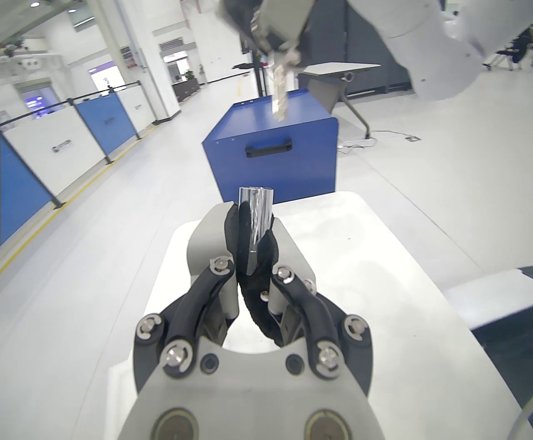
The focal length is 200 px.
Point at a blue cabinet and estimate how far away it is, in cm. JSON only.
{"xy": [269, 155], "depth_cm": 62.0}
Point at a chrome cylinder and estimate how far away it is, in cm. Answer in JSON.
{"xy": [256, 210], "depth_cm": 11.1}
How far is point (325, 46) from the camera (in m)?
3.107
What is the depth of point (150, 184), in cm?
251.6
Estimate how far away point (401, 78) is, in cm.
339.7
